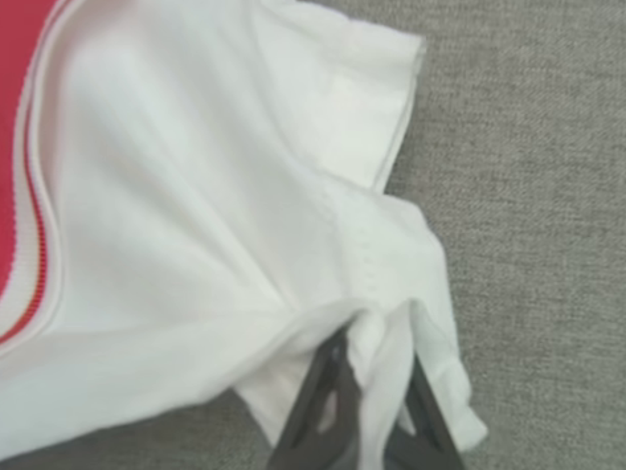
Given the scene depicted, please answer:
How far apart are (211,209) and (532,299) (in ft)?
0.243

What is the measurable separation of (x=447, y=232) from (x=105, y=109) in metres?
0.079

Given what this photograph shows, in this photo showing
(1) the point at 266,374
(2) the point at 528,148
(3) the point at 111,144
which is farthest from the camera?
(2) the point at 528,148

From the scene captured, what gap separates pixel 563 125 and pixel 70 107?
11.2 centimetres

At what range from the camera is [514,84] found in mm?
161

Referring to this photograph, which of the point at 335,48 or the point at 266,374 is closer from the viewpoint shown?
the point at 266,374

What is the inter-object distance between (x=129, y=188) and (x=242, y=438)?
2.41 inches

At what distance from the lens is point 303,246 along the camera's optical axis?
0.376 feet

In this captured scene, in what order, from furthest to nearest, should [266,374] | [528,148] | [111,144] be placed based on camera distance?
[528,148], [111,144], [266,374]

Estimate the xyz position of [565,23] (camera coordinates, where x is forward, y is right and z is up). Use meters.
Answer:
(0.164, 0.064, 0.053)

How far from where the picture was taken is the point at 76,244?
0.451 ft

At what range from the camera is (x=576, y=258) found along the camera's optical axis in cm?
14.5

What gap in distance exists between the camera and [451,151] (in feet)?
0.515

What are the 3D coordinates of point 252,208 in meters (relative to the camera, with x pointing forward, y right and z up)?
(0.122, -0.011, 0.005)

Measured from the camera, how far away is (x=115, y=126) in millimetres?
134

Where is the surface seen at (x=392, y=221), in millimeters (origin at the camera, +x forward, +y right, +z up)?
(112, 14, 2)

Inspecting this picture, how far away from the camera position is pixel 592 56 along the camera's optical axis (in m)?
0.161

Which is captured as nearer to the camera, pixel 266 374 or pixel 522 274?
pixel 266 374

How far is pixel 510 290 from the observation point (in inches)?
5.69

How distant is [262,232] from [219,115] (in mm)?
26

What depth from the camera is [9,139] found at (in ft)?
0.547
